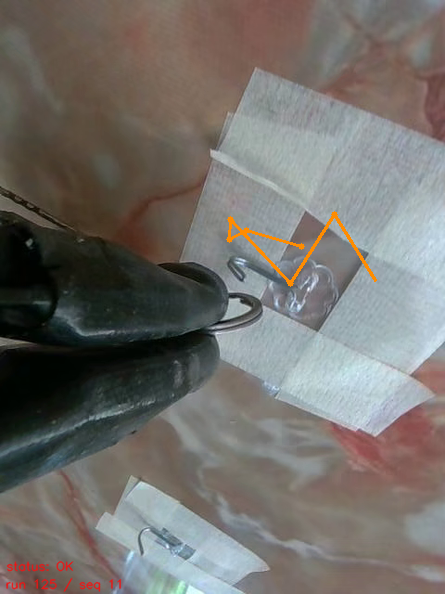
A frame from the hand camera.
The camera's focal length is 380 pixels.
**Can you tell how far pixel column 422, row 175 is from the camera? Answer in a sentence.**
It's about 9.9 centimeters away.

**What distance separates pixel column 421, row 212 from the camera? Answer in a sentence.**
That's 10.3 centimeters.

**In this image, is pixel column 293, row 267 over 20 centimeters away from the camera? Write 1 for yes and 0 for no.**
0

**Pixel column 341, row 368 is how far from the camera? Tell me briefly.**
About 13.8 centimeters.

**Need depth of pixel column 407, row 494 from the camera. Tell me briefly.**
Around 15.6 centimeters.

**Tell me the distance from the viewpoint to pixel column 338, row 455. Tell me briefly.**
Roughly 16.0 centimeters from the viewpoint.

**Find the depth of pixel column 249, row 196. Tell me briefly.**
Approximately 12.0 centimeters.

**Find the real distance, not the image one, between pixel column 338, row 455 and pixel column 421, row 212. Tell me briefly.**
Best guess: 10.8 centimeters.

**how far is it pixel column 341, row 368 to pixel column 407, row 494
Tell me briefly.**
Roughly 6.8 centimeters.

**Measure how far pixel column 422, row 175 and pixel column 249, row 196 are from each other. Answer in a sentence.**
They're about 4.9 centimeters apart.

